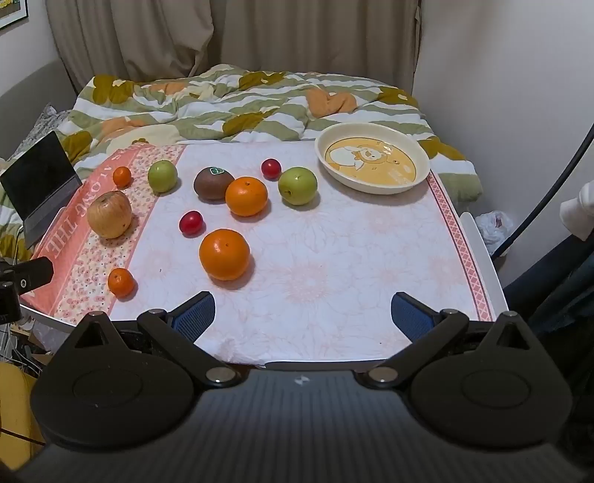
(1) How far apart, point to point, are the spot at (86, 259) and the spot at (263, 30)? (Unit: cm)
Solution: 143.3 cm.
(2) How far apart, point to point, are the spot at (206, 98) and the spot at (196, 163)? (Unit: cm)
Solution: 78.8 cm.
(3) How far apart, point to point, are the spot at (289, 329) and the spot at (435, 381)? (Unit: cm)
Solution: 24.0 cm.
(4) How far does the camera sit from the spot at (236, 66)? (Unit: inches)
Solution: 53.3 in.
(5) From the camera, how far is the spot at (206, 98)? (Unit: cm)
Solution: 106.9 cm.
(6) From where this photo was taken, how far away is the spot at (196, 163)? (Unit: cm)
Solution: 46.4 cm.
